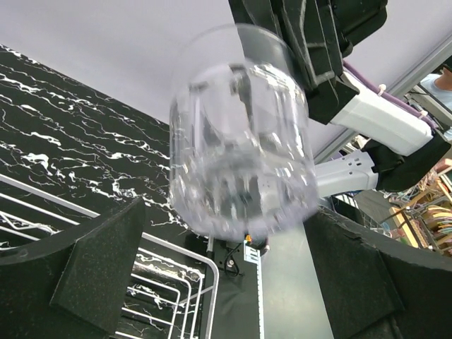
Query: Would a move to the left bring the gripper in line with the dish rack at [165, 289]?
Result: Yes.
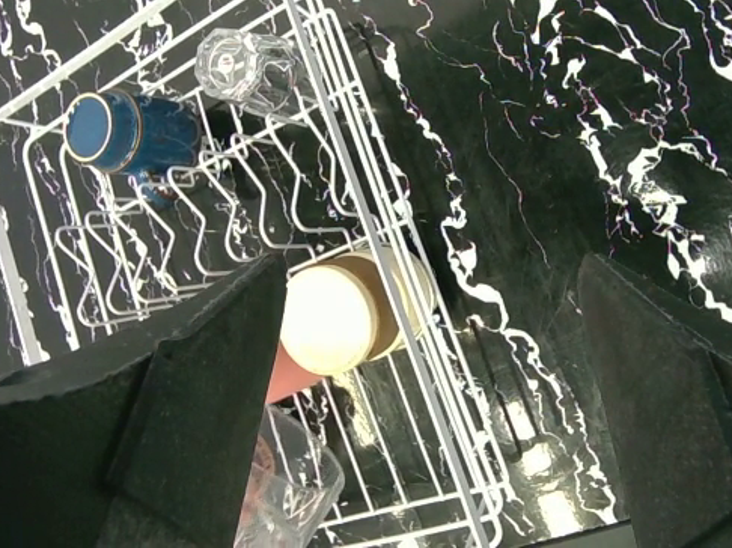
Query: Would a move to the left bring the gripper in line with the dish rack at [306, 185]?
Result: Yes.
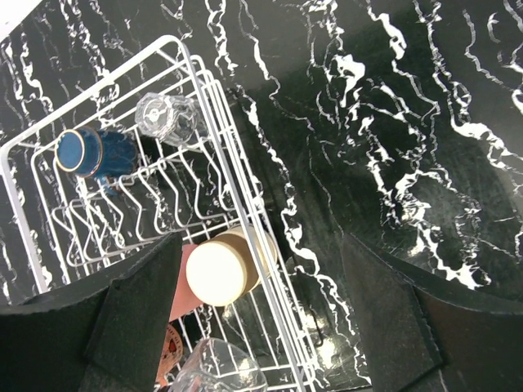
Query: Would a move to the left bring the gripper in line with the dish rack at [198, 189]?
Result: Yes.
